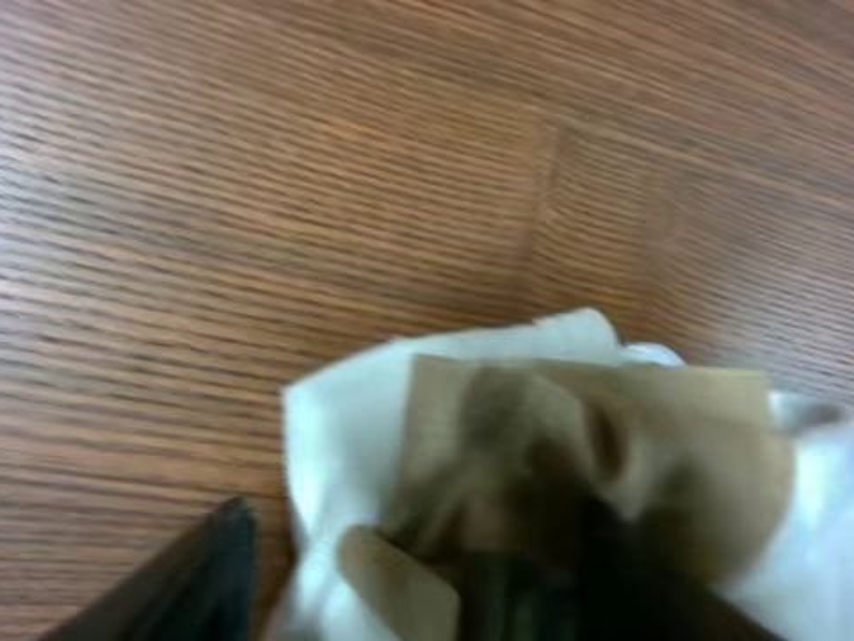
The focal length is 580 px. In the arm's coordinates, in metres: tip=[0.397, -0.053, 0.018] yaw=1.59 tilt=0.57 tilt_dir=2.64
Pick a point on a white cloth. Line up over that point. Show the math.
White cloth: at (349, 412)
Where the gripper would land: (387, 499)
Error right in the picture: about -0.007 m
Error up in the picture: about 0.015 m
Picture right, in the arm's axes = (cos(yaw), sin(yaw)) = (cos(1.59), sin(1.59)) = (-0.019, 1.000)
Picture up, in the arm's axes = (-sin(yaw), cos(yaw)) = (-1.000, -0.019)
Move = error right * picture right + error up * picture up = -0.007 * (-0.019, 1.000) + 0.015 * (-1.000, -0.019) = (-0.015, -0.007) m
Goal = tip + move = (0.397, -0.053) + (-0.015, -0.007) = (0.382, -0.060) m
Length of the move = sqrt((-0.015)^2 + (-0.007)^2) = 0.017 m
Lined up before the move (within 0.02 m)? 0.017 < 0.02, so yes
